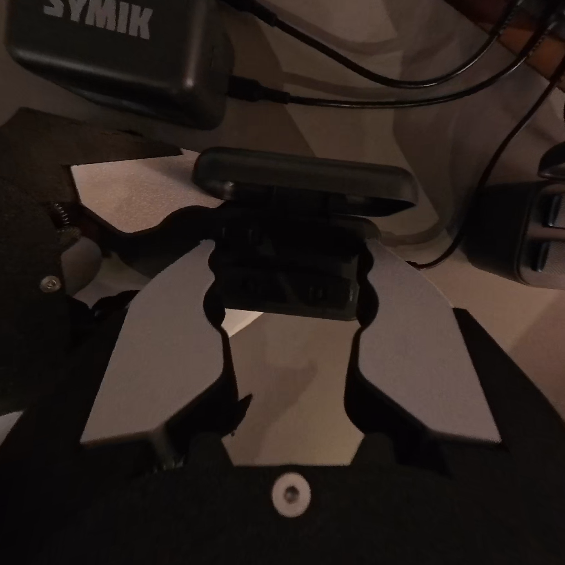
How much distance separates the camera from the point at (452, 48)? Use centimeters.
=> 16.6cm
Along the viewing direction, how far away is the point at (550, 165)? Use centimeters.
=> 13.0cm
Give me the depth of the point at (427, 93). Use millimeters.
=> 171mm
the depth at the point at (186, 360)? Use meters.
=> 0.077m
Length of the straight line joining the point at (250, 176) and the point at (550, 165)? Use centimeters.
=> 12.5cm
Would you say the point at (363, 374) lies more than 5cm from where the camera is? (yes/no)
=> yes
